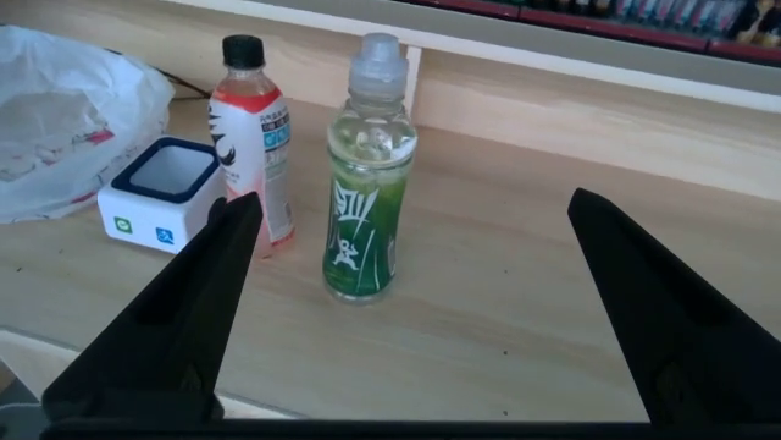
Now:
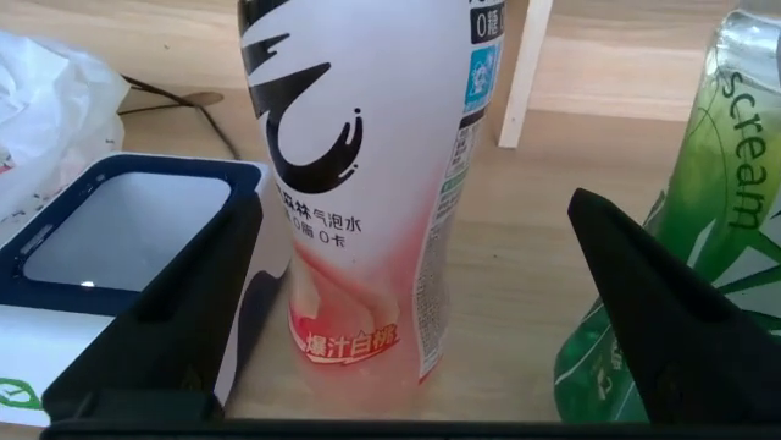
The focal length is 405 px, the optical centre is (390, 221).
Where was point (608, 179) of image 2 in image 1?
[443, 178]
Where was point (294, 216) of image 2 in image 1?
[223, 172]
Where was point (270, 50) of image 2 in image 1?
[213, 127]
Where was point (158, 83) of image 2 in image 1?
[192, 79]
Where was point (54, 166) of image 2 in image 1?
[135, 136]
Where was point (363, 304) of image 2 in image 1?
hidden
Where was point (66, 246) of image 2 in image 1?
[144, 174]
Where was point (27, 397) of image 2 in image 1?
[127, 227]
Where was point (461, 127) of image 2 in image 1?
[266, 152]
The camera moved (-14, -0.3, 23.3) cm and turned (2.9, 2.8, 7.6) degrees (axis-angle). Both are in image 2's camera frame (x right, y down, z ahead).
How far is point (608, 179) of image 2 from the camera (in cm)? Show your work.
Same point in image 1: (443, 178)
Lens distortion: small
With the camera's turn undone = (443, 178) rotated by (-2.9, -2.8, -7.6) degrees = (418, 193)
Parallax in x = 418 - 608 = -190 px
Pixels from centre = 418 - 390 = 28 px
Depth = (focal length * move right - pixels from centre * move ahead) / parallax = (405 * (-14) - 28 * 23.3) / (-190) = (-5670 - 652.4) / (-190) = -6322.4 / (-190) = 33.3 cm
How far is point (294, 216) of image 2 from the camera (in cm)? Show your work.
Same point in image 1: (223, 172)
Lens distortion: small
With the camera's turn undone = (223, 172) rotated by (-2.9, -2.8, -7.6) degrees = (196, 216)
Parallax in x = 196 - 294 = -98 px
Pixels from centre = 196 - 390 = -194 px
Depth = (focal length * move right - pixels from centre * move ahead) / parallax = (405 * (-14) - (-194) * 23.3) / (-98) = (-5670 - (-4520.2)) / (-98) = -1149.8 / (-98) = 11.7 cm
